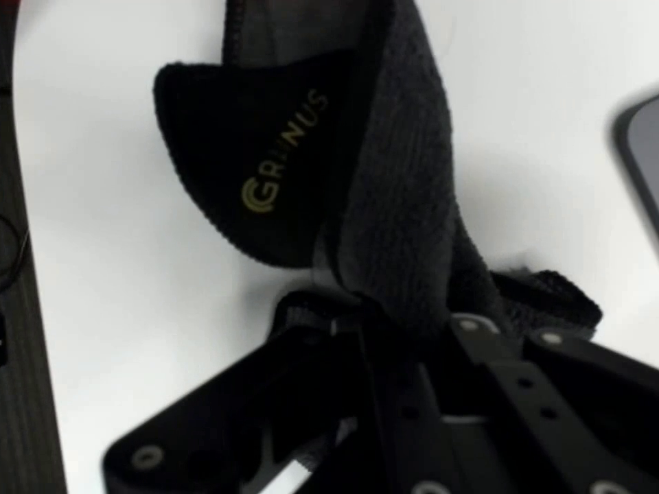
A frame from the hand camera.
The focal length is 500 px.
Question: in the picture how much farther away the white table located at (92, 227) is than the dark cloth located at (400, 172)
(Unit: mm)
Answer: 72 millimetres.

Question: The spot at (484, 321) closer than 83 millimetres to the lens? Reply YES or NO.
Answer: NO.

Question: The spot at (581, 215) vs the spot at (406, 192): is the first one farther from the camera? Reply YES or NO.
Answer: YES.

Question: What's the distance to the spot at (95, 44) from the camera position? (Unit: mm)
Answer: 182 millimetres.

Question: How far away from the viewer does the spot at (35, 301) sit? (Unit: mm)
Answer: 976 millimetres.

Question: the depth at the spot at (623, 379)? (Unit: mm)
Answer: 109 millimetres.

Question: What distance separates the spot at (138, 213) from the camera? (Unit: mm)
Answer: 186 millimetres.

